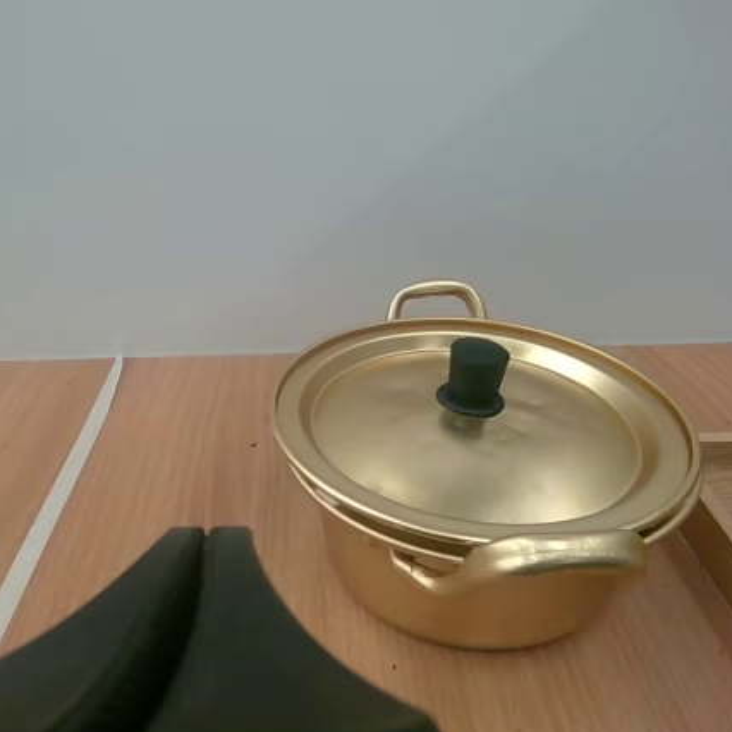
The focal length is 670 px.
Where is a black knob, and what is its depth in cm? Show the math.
Pixel: (476, 361)
Endpoints: (468, 414), (478, 339)
Span in the image = √((478 − 468)² + (414 − 339)²) = 76 px
Real span ≈ 3.1 cm
Distance from the camera = focal length × real span / span in the image = 670 × 3.1 / 76 = 27.3 cm
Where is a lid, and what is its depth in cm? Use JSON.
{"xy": [476, 428], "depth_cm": 26.6}
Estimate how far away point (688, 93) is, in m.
0.397
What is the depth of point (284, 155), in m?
0.425
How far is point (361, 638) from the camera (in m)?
0.278
